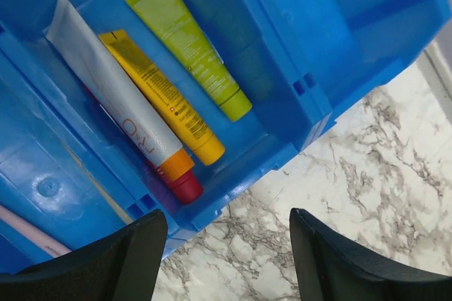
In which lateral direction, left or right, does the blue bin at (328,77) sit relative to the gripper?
right

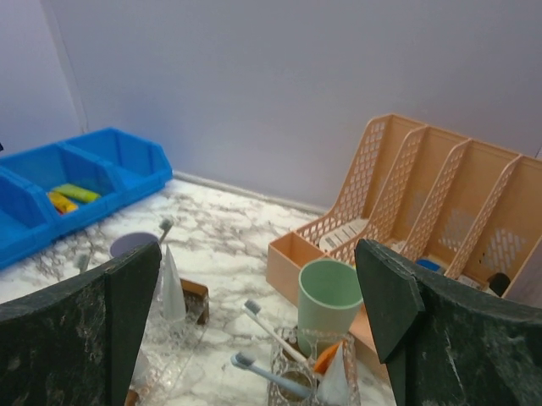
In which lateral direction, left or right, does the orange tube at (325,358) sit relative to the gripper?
right

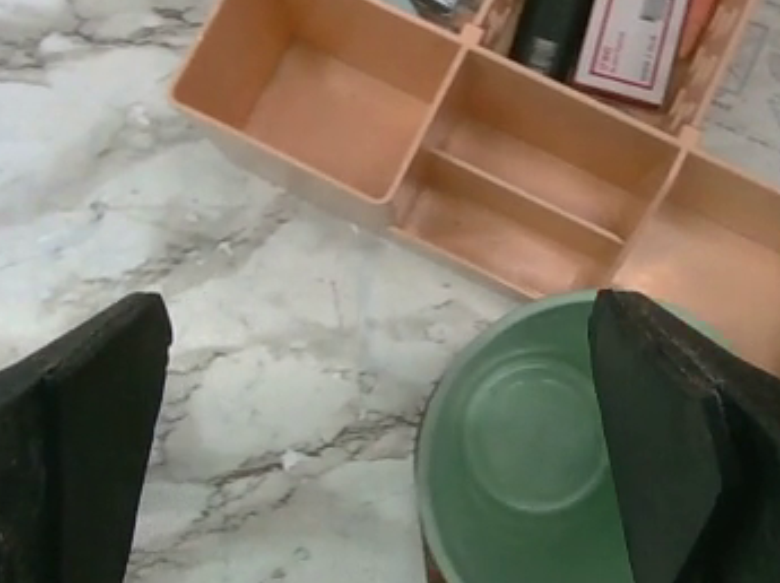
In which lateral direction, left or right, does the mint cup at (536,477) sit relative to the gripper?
right

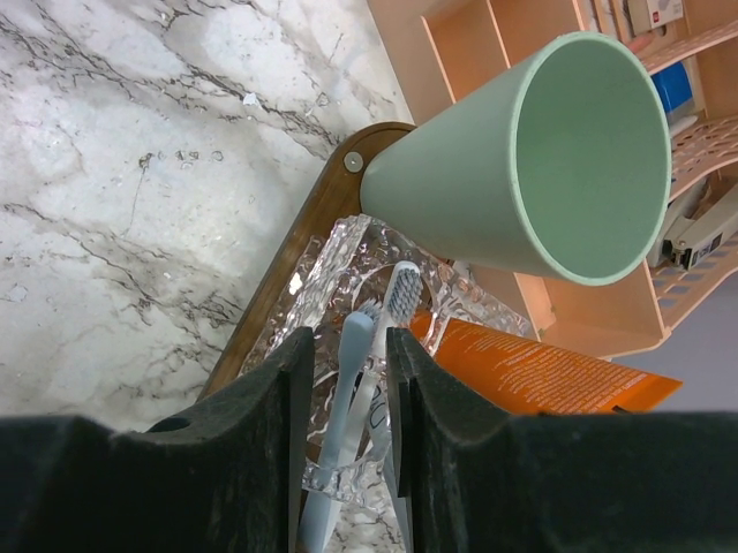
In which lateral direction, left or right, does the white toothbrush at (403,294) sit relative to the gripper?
right

